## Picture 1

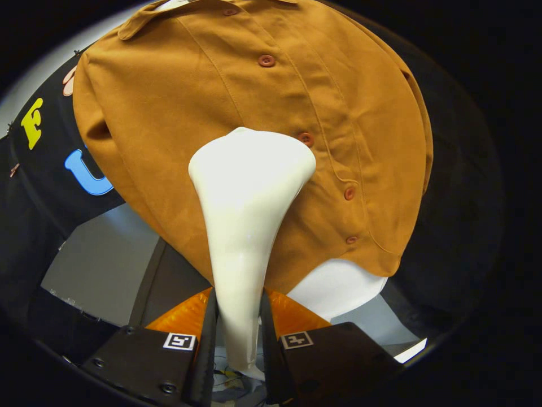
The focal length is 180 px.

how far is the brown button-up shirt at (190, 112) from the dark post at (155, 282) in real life 8.1 inches
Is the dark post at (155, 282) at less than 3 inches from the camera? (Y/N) N
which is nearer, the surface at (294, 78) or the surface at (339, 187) the surface at (294, 78)
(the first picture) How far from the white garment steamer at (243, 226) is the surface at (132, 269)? 6.1 inches
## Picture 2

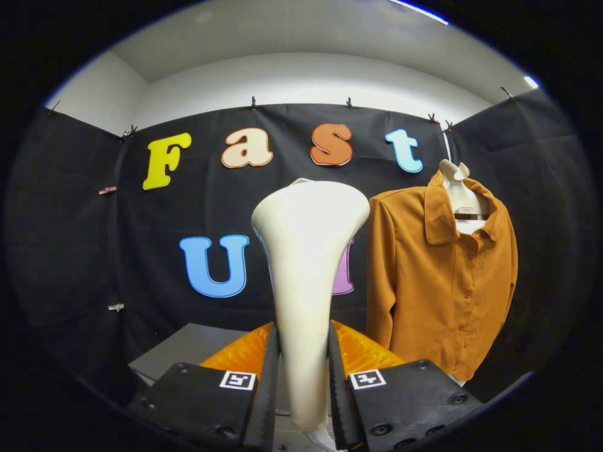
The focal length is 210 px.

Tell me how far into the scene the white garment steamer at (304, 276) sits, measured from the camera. 4.9 inches
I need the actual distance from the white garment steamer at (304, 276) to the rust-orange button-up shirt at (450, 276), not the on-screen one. 13.8 inches
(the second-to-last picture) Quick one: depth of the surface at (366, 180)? 7.9 inches
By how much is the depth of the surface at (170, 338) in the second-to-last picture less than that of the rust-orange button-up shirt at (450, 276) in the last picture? 10.3 inches
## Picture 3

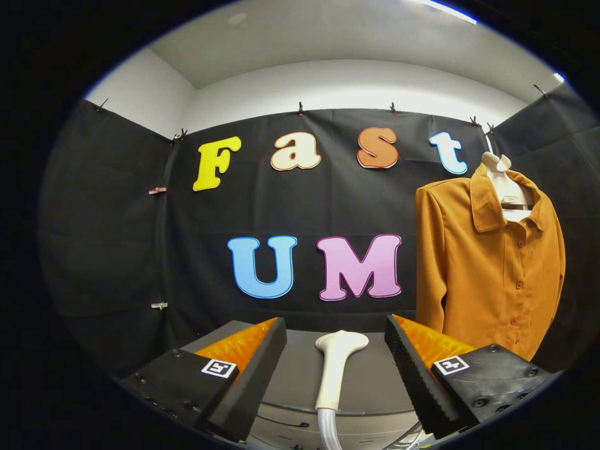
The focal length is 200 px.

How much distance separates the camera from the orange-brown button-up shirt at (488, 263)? 9.8 inches
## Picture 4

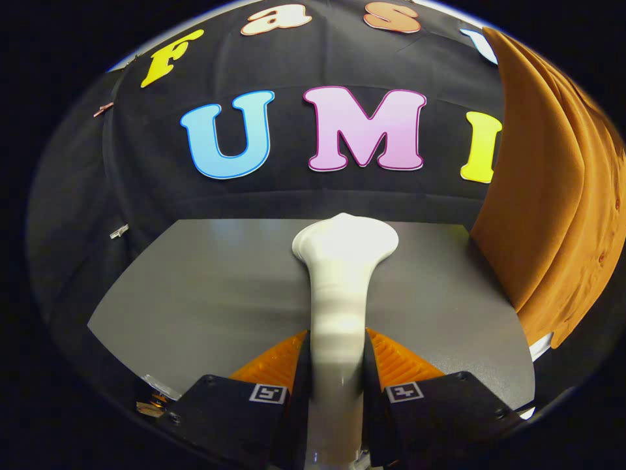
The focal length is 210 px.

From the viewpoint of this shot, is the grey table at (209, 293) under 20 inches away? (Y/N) Y
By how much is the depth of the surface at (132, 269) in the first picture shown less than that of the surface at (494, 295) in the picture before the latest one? 3.0 inches
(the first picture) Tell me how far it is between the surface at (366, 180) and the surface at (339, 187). 1.6 inches
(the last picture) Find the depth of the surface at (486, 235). 7.5 inches
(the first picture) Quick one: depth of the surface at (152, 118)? 5.4 inches
